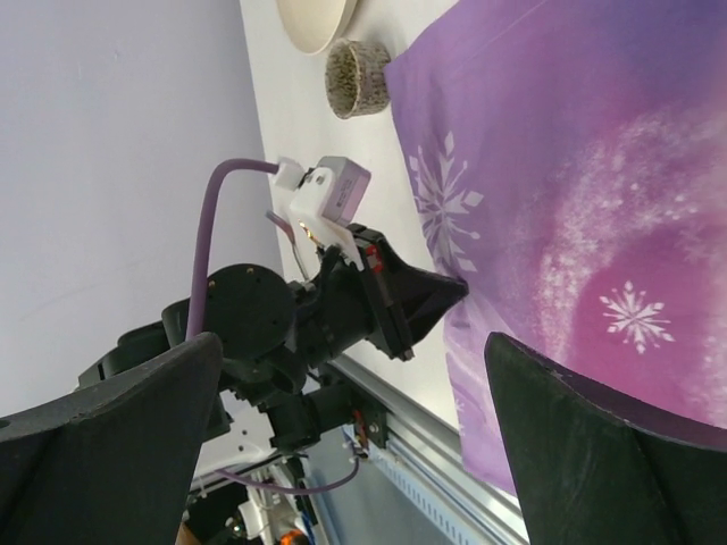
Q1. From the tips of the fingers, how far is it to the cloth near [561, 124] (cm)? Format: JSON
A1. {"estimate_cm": 21}

